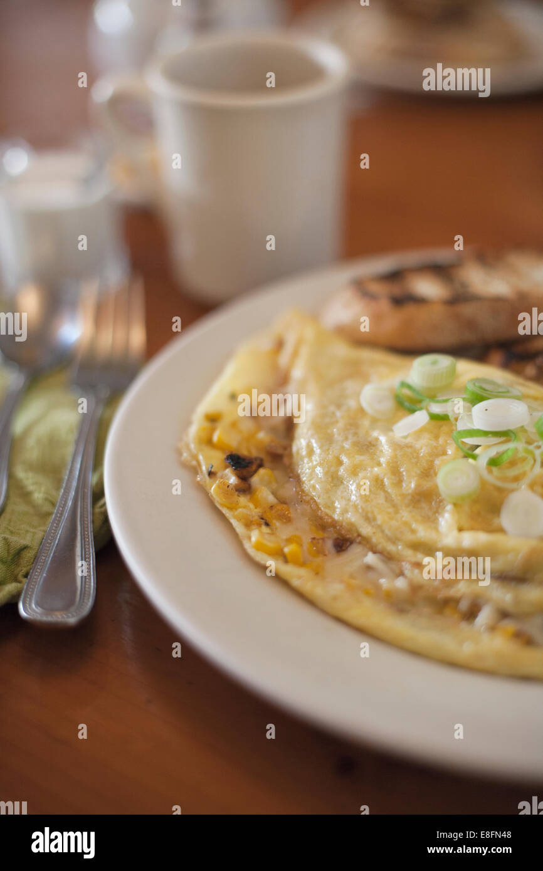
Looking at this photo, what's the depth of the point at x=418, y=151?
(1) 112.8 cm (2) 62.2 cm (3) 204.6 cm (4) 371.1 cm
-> (2)
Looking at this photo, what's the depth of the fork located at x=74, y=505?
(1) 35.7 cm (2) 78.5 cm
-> (1)
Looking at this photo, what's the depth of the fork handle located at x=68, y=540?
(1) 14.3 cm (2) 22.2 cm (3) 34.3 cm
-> (3)
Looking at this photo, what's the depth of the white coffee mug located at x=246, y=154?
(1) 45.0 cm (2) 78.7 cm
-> (1)
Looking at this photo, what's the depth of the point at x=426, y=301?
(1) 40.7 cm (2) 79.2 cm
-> (1)
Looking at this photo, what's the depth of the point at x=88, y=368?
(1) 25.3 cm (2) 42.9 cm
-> (2)
